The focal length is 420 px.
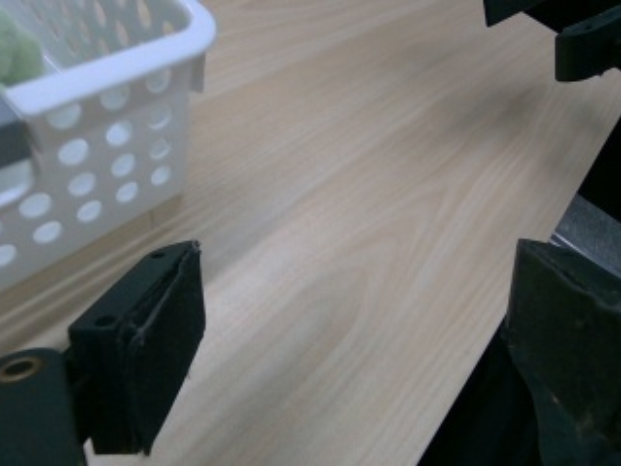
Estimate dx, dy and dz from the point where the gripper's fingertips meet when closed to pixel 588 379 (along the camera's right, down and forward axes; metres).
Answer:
(0.033, 0.017, -0.045)

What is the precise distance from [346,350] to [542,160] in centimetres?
20.4

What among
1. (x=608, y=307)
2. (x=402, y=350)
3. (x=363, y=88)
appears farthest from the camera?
(x=363, y=88)

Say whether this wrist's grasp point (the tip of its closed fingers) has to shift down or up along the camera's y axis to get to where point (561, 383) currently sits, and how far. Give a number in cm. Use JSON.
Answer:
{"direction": "down", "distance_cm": 2.0}

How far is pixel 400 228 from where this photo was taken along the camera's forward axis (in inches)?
8.34

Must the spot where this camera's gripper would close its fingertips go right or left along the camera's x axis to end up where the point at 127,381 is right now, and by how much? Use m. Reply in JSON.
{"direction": "left", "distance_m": 0.041}

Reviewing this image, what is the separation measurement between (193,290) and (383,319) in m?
0.11

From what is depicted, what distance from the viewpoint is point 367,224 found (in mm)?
208

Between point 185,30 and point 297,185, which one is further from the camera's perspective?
point 297,185

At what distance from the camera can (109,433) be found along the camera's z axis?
0.219 ft

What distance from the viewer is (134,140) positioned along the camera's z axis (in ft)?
0.47

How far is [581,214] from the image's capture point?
1.22 m

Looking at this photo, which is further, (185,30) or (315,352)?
(315,352)

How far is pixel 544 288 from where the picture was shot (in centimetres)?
7.9

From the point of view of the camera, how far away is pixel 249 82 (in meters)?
0.25

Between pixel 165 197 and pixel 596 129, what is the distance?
12.69 inches

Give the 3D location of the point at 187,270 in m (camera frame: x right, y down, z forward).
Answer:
(-0.025, 0.008, 0.088)

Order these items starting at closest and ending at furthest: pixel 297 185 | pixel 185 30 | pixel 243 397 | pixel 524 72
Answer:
pixel 185 30
pixel 243 397
pixel 297 185
pixel 524 72

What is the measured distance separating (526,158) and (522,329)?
22.5cm

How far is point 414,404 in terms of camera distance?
6.30 inches

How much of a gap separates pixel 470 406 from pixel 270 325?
5.36 inches

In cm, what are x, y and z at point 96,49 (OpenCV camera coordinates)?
(-9.3, -8.0, 18.6)

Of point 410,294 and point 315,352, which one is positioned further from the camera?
point 410,294

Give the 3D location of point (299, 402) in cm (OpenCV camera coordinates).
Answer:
(-0.4, 6.1, 15.1)

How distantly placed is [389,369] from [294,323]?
0.138 feet

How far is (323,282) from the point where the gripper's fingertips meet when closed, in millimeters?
71

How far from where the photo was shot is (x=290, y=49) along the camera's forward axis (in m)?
0.28
